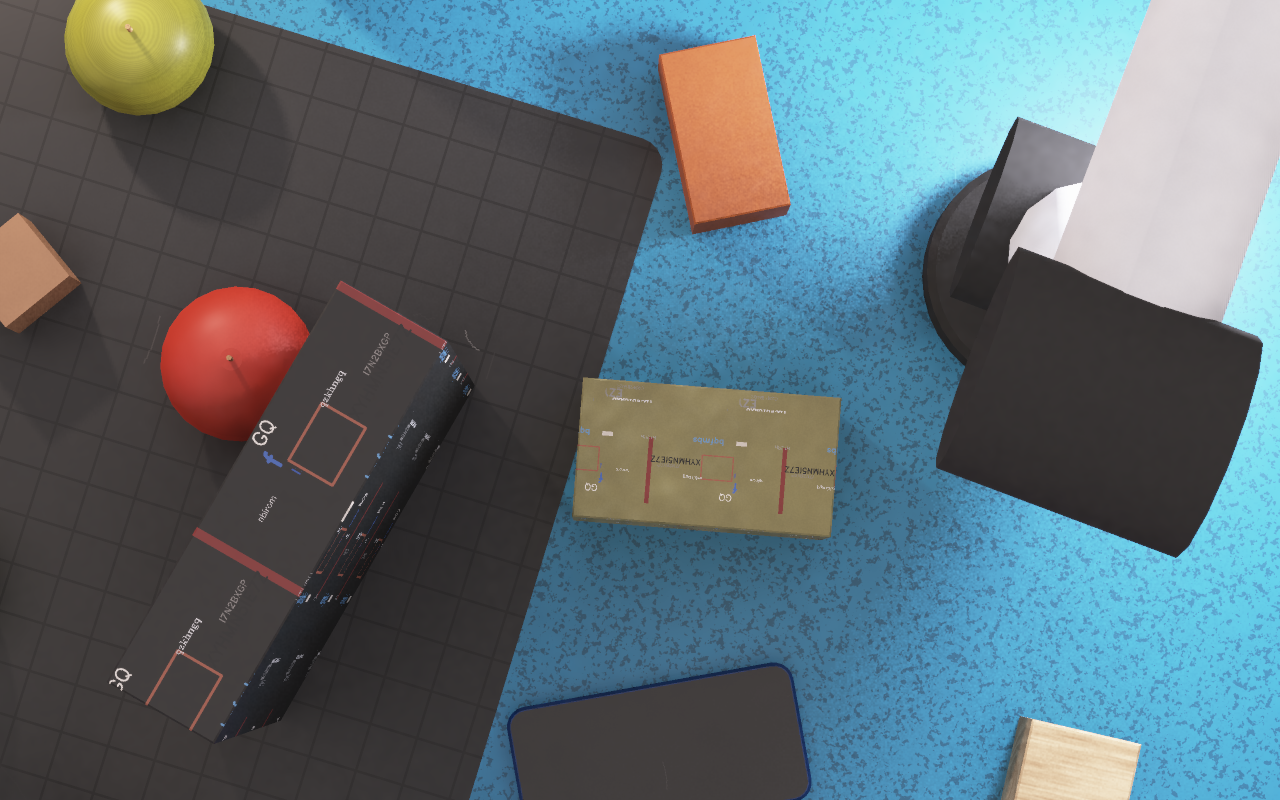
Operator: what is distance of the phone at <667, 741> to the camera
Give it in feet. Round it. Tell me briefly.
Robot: Depth: 6 feet.
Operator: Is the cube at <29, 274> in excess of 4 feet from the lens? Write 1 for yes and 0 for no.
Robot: 1
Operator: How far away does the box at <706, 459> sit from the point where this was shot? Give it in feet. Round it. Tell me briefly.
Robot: Roughly 6 feet.
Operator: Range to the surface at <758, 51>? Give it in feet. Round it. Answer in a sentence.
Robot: The surface at <758, 51> sits about 6 feet away.
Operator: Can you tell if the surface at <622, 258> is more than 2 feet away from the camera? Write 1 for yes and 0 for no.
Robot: 1
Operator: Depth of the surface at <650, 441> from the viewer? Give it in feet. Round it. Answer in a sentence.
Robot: That's 6 feet.
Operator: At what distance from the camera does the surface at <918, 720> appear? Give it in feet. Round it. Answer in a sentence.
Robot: I'd say 6 feet.
